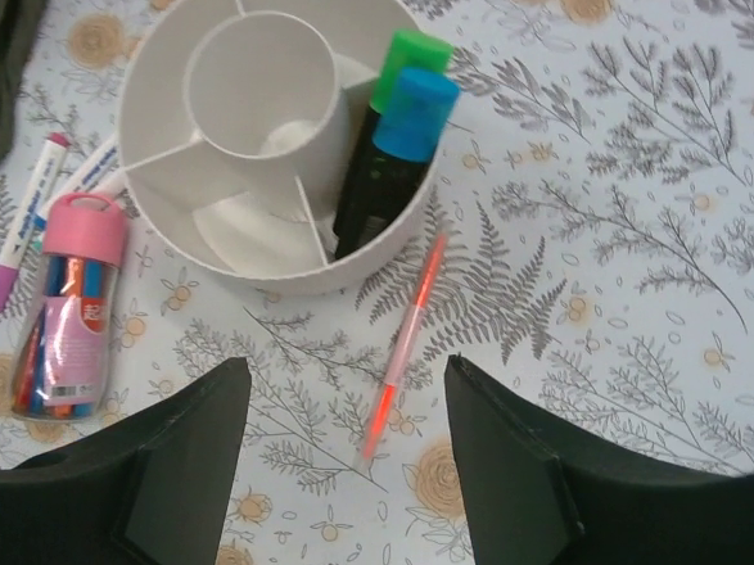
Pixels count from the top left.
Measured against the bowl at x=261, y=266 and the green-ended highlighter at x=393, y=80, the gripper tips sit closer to the green-ended highlighter.
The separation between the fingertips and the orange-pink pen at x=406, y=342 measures 14.6cm.
